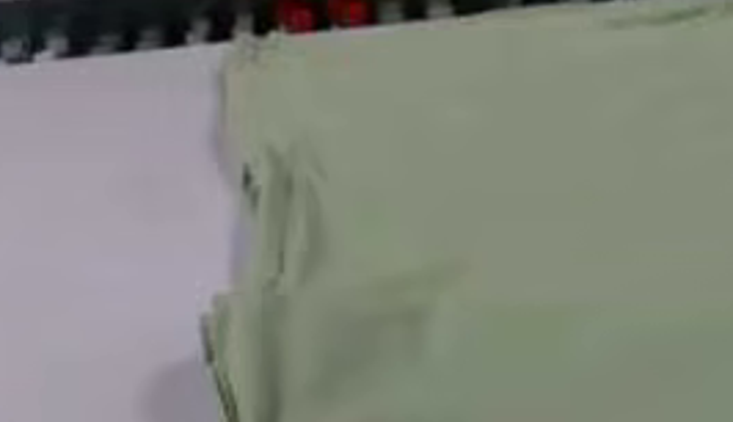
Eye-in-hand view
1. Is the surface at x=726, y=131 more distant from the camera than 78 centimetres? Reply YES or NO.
NO
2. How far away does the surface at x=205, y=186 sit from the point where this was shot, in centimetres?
Approx. 44 centimetres
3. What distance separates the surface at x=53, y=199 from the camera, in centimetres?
Approx. 43 centimetres
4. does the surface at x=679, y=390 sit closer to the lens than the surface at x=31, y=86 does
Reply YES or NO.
YES
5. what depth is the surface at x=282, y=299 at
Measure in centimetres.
Approx. 34 centimetres
